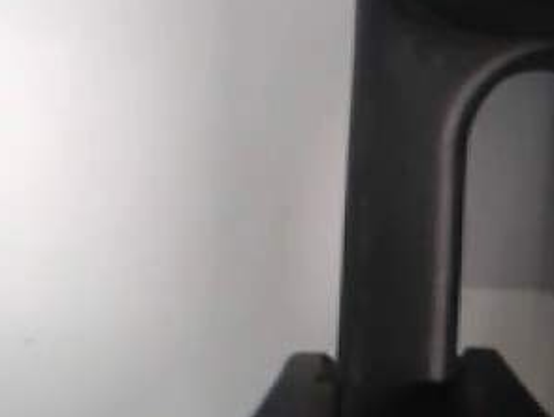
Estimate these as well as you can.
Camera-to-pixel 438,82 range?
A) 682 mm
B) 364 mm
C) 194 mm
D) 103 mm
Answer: D
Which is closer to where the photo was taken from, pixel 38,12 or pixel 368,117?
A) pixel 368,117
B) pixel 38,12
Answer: A
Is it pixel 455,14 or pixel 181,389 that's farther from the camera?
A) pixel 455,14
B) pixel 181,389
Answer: B
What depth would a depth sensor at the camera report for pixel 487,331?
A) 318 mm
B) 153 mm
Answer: B
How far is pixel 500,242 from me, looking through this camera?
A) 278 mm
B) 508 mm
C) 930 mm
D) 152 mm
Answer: D
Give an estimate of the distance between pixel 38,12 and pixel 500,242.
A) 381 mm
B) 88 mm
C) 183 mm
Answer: B
